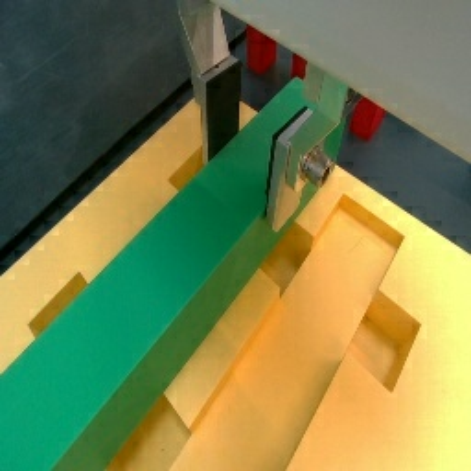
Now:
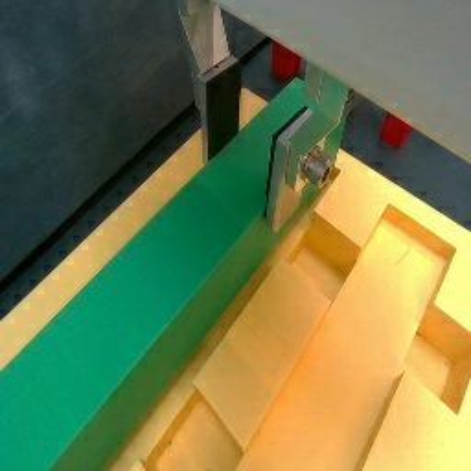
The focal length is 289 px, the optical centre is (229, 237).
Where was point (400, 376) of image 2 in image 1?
[341, 358]
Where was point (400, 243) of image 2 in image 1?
[354, 232]
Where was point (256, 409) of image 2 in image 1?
[203, 390]
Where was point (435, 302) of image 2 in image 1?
[379, 288]
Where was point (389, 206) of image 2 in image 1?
[343, 196]
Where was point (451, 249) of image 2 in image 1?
[400, 237]
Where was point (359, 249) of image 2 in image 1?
[312, 238]
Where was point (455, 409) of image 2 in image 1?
[390, 387]
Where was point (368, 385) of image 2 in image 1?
[314, 367]
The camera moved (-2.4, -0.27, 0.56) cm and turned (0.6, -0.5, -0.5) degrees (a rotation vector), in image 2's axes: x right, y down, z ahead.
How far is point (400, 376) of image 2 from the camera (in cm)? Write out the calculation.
In image 1: (341, 358)
Lens distortion: small, but non-square pixels can throw off triangulation
Depth ≈ 13.6 cm
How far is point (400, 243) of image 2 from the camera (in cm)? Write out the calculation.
In image 1: (354, 232)
Lens distortion: small
Without the rotation = (354, 232) rotated by (-0.6, 0.5, 0.5) degrees = (357, 236)
Disparity in x = 357 - 400 = -43 px
Pixels from centre = 357 - 229 = 128 px
Depth = (focal length × move right - pixels from centre × move ahead) / disparity = (289 × (-2.4) - 128 × 0.56) / (-43) = (-693.6 - 71.68) / (-43) = -765.28 / (-43) = 17.8 cm
